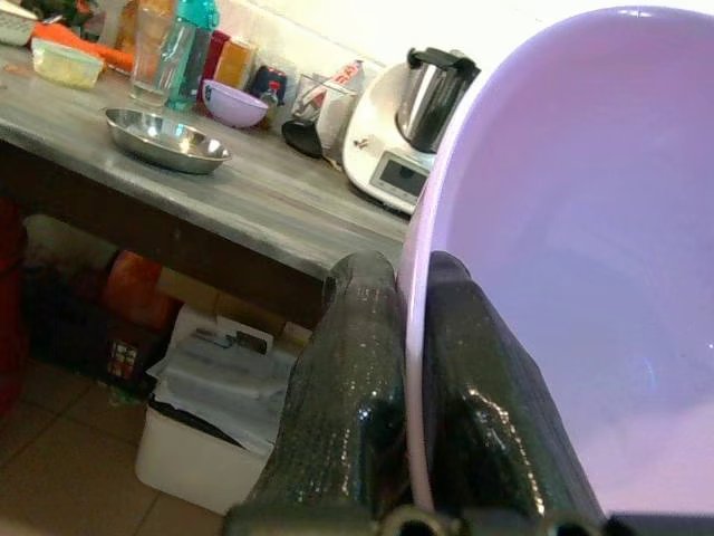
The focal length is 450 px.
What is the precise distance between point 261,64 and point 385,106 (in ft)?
1.092

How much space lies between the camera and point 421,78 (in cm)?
86.3

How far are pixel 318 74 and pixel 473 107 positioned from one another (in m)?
1.097

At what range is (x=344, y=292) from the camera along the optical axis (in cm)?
7.3

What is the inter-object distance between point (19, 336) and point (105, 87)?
1.659 ft

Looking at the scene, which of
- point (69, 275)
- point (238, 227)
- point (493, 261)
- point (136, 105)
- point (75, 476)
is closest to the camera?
point (493, 261)

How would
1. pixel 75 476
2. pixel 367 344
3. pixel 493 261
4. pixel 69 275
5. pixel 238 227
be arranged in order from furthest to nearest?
pixel 69 275 > pixel 75 476 > pixel 238 227 > pixel 493 261 > pixel 367 344

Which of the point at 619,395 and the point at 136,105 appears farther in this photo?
the point at 136,105

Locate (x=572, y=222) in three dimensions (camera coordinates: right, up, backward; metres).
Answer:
(0.060, 0.011, -0.126)

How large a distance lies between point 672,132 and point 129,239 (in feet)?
1.650

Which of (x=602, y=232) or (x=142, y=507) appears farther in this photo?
(x=142, y=507)

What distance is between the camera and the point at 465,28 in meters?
1.037

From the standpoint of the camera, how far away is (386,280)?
76mm

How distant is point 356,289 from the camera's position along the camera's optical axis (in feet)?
0.237

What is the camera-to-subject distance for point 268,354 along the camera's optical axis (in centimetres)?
101.2

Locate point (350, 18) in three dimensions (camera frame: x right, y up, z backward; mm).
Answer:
(-15, 562, -1044)

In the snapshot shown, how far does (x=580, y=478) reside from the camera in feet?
0.188

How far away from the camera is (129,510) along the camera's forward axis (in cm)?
87.3

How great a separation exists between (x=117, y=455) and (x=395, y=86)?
969 millimetres

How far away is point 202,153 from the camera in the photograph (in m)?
0.604

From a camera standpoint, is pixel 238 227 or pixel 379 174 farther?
pixel 379 174

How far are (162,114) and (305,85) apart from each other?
378 mm

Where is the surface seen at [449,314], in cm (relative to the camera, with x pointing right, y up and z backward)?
(1.3, -0.8, -6.6)
